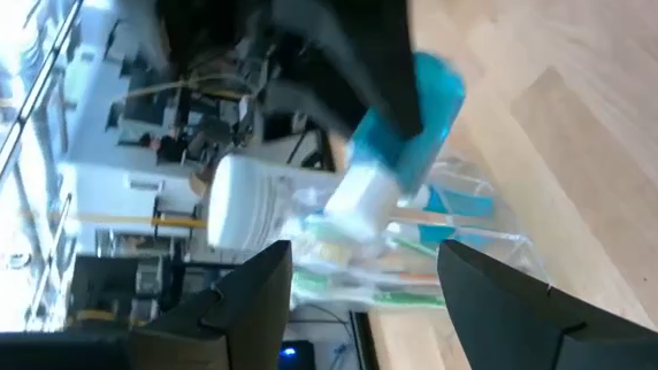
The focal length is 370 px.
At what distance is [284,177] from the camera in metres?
0.42

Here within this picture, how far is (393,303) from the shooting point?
289 mm

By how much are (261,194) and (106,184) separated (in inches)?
210.04

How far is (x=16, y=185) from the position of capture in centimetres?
387.0

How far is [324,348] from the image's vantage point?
2.33m

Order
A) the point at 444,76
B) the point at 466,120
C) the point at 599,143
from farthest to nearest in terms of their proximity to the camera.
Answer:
the point at 466,120 > the point at 599,143 > the point at 444,76

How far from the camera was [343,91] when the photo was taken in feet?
0.61

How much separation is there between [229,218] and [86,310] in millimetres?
2463

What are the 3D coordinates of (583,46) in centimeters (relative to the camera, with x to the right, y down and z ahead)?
(19.7, -10.7, 28.6)

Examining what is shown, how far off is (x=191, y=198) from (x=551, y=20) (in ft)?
18.22

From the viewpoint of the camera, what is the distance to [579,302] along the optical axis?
0.221ft

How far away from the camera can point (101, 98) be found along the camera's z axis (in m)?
4.76

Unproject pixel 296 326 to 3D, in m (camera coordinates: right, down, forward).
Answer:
(-0.246, 1.064, 2.778)

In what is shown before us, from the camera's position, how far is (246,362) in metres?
0.07

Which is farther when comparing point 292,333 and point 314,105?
point 292,333

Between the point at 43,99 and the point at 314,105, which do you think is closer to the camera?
the point at 314,105

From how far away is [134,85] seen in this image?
4485 mm

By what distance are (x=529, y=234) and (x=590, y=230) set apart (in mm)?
47

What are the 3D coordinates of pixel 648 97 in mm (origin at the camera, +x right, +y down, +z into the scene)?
(210, -58, 243)

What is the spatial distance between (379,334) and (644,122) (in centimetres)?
35.1

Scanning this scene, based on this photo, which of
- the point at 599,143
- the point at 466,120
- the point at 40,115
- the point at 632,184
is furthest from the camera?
the point at 40,115

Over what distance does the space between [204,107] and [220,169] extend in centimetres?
461.6

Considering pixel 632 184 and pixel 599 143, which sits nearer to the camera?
pixel 632 184
